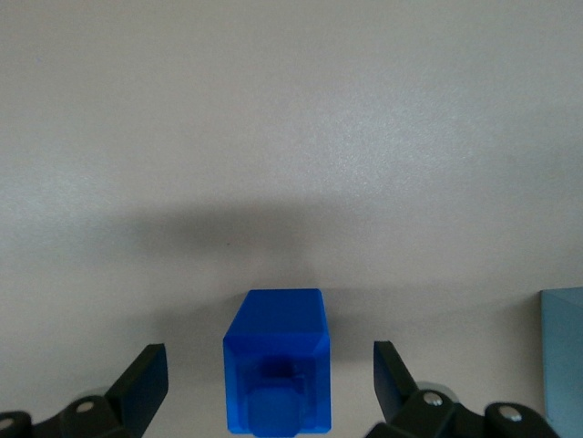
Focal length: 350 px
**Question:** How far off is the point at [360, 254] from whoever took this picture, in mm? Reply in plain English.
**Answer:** It's about 214 mm away.

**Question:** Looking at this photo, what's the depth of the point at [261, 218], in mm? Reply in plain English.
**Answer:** It's 212 mm away.

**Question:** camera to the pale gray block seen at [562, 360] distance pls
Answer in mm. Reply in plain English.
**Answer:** Roughly 194 mm.

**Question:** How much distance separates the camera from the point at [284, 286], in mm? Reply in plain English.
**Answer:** 216 mm or so.

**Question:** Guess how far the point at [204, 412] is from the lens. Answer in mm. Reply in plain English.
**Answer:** Looks like 224 mm.

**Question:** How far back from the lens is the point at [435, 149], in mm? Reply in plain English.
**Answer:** It's 207 mm away.

